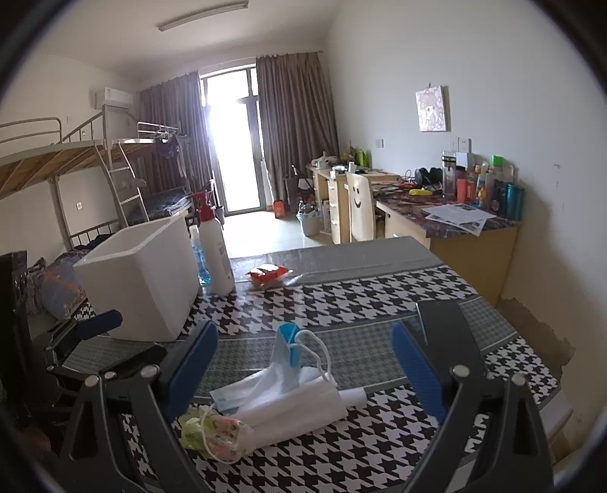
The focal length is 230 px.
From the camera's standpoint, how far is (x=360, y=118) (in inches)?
88.77

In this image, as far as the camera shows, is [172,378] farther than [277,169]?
No

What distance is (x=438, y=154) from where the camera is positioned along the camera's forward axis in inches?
45.42

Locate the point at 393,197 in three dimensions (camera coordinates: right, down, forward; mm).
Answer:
(416, -287, 999)

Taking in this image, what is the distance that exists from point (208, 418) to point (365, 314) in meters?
0.260

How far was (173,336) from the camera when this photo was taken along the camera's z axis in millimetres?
304

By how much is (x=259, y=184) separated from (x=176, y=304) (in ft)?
11.968

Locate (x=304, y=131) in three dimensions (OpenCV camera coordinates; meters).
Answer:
(-0.001, -1.989, 3.257)

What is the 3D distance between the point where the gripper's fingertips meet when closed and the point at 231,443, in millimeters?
141

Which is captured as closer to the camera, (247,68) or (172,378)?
(172,378)

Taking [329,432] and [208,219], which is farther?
[208,219]

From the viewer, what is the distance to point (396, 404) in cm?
19.7

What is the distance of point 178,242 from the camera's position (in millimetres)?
352

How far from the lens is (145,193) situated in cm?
326.7

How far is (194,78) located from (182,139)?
45.42 inches

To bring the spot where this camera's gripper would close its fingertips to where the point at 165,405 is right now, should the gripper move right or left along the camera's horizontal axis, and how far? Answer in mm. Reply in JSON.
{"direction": "left", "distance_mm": 47}

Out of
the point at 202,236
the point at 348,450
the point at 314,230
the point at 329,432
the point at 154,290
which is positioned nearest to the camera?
the point at 348,450

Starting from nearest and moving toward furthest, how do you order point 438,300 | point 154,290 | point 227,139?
point 154,290 → point 438,300 → point 227,139

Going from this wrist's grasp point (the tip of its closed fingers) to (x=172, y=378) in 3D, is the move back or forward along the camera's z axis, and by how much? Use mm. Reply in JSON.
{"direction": "back", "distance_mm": 65}

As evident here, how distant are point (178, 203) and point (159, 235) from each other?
3.143 meters

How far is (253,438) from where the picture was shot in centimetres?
16.0

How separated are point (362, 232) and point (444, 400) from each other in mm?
1213

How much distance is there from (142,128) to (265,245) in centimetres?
222.3

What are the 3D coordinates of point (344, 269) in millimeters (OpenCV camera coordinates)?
(82, 22, 466)

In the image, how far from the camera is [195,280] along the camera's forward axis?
1.349ft

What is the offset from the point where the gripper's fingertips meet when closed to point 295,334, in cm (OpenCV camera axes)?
(-0.9, 3.5, 8.1)

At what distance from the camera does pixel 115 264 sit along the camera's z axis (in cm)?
23.9
